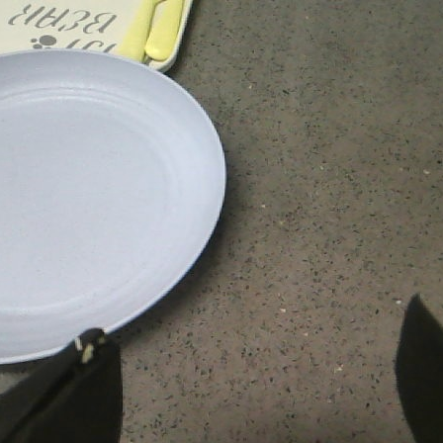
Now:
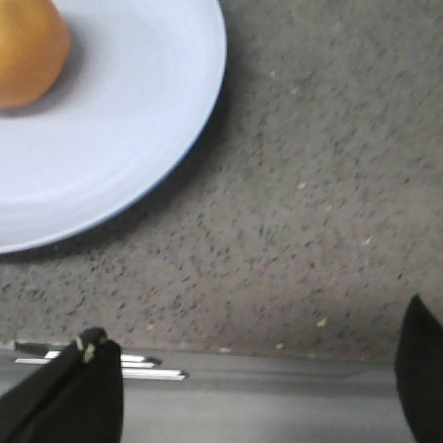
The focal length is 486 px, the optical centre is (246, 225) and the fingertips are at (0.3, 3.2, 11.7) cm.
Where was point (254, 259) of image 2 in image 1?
[235, 380]
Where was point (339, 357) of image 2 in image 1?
out of view
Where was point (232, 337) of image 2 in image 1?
out of view
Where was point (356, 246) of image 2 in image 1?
[329, 373]
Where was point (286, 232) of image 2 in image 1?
[266, 355]
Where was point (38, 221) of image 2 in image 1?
[38, 332]
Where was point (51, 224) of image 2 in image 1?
[51, 337]
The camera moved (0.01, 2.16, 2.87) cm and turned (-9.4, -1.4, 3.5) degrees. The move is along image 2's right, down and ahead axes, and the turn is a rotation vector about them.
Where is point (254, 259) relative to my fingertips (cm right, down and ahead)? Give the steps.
Match in image 1: (235, 380)
Lens distortion: small
With the camera's turn undone = (235, 380) rotated by (9.4, 1.4, -3.5) degrees = (254, 296)
Parallax in y = 296 - 259 = 37 px
Pixels from centre = 296 - 225 = 71 px
Depth = (focal length × move down - pixels from centre × move ahead) / parallax = (486 × 2.16 - 71 × 2.87) / 37 = (1049.76 - 203.77) / 37 = 845.99 / 37 = 22.9 cm
Right of the camera = (x - centre x) × depth / focal length = (254 - 246) × 22.9 / 486 = 0.4 cm
Down from the camera = (y - centre y) × depth / focal length = (259 - 225) × 22.9 / 486 = 1.6 cm
Offset = (right, down, depth) - fingertips = (0.4, 1.6, 22.9) - (0.3, 3.2, 11.7) = (0.1, -1.6, 11.2) cm
Would the fingertips close on that exact spot? no
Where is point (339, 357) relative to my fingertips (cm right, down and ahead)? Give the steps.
Match in image 1: out of view, so can't triangulate
Depth by eye ≈ 22.0 cm
Right of the camera = (x - centre x) × depth / focal length = (339 - 246) × 22.0 / 486 = 4.2 cm
Down from the camera = (y - centre y) × depth / focal length = (357 - 225) × 22.0 / 486 = 6.0 cm
Offset = (right, down, depth) - fingertips = (4.2, 6.0, 22.0) - (0.3, 3.2, 11.7) = (3.9, 2.8, 10.3) cm
Would the fingertips close on that exact spot? no
